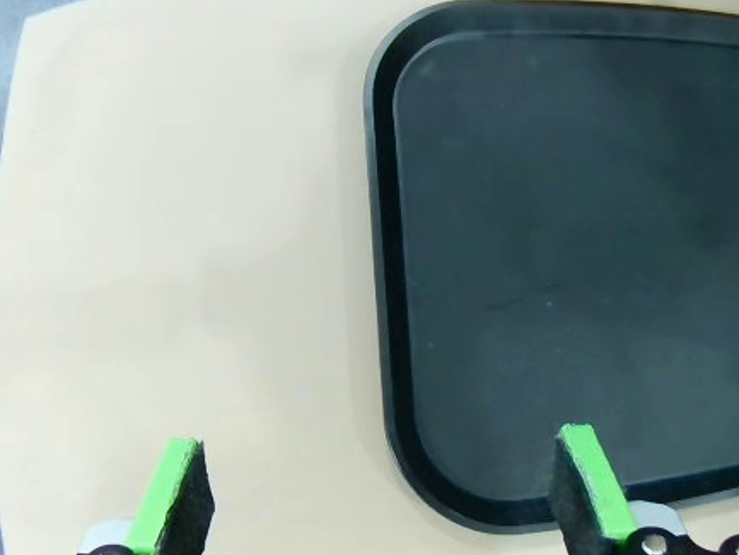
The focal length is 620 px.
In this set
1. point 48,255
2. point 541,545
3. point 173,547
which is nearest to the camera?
point 173,547

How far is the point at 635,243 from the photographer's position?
0.959 ft

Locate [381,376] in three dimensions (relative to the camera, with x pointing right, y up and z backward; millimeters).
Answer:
(5, -44, -275)

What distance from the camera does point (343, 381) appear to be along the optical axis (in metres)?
0.290

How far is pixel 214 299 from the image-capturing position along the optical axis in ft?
0.978

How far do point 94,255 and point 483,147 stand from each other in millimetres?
209

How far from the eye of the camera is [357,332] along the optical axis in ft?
0.964

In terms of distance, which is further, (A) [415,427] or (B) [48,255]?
(B) [48,255]

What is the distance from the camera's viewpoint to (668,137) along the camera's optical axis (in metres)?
0.301

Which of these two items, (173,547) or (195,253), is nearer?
(173,547)

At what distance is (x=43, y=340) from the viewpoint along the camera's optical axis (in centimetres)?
29.7

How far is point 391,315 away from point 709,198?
0.182 meters

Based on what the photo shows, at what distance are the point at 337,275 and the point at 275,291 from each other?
3.1cm

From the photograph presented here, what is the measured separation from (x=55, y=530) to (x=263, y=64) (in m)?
0.275

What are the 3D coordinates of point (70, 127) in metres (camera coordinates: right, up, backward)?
(-0.169, 0.085, -0.315)

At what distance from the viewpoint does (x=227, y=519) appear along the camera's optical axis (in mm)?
281

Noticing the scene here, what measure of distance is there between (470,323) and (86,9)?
0.292 meters

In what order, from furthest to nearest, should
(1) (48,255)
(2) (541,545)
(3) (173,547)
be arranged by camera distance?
(1) (48,255), (2) (541,545), (3) (173,547)

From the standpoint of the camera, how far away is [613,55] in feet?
1.014

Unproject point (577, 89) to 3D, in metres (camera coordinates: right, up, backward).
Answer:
(0.111, 0.100, -0.306)

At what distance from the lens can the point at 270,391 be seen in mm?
290

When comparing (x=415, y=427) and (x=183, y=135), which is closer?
(x=415, y=427)

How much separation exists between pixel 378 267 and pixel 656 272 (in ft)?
0.463
